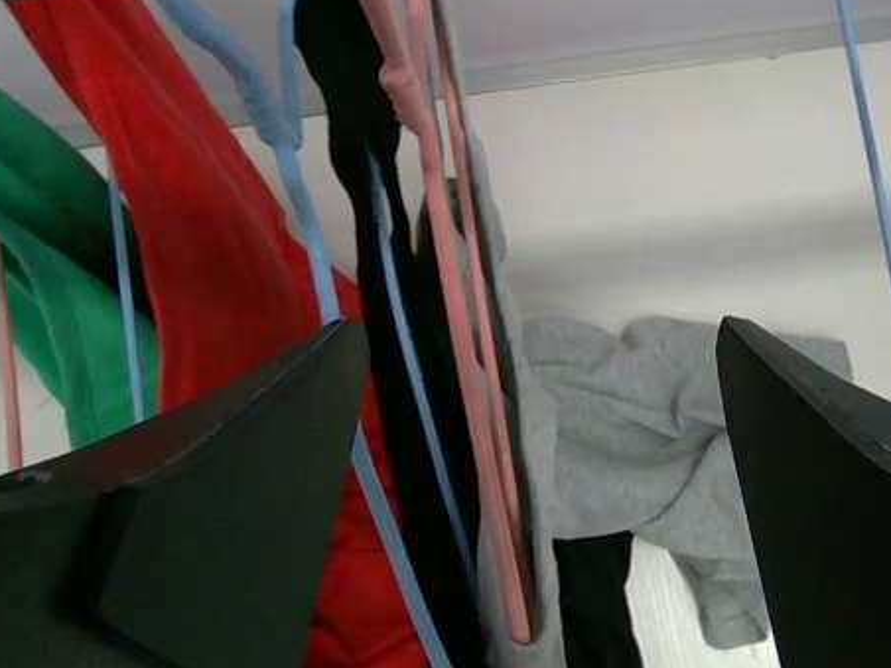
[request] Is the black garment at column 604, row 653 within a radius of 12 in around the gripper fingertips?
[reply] no
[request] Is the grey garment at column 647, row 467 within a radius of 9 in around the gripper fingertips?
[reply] no
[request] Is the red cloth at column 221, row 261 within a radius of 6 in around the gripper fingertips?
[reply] no
